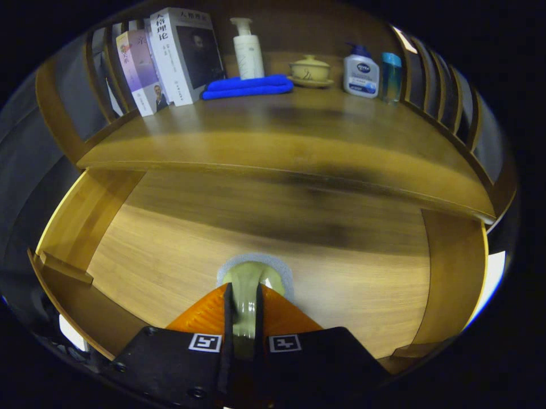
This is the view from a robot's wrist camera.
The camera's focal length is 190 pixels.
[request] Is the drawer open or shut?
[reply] Open
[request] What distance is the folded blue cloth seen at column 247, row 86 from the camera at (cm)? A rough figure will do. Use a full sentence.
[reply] The folded blue cloth seen at column 247, row 86 sits 22 cm from the camera.
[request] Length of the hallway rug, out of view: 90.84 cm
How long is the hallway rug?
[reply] The hallway rug is 90.84 cm long.
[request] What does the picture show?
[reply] A gripper with orange and black fingers holds a pale green object over an open wooden drawer, below a shelf with books, bottles, a blue cloth and a lidded cup.
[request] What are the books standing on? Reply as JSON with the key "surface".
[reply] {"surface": "wooden shelf"}
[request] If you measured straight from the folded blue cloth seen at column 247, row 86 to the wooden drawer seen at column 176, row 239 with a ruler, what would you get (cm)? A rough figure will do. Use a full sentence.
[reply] From the folded blue cloth seen at column 247, row 86 to the wooden drawer seen at column 176, row 239 it is 26 cm.
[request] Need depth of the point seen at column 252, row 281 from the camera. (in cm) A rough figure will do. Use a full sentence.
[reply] In camera coordinates, the point seen at column 252, row 281 has a depth of 13 cm.
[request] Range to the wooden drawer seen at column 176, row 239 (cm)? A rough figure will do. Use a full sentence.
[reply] The wooden drawer seen at column 176, row 239 is at a depth of 20 cm.
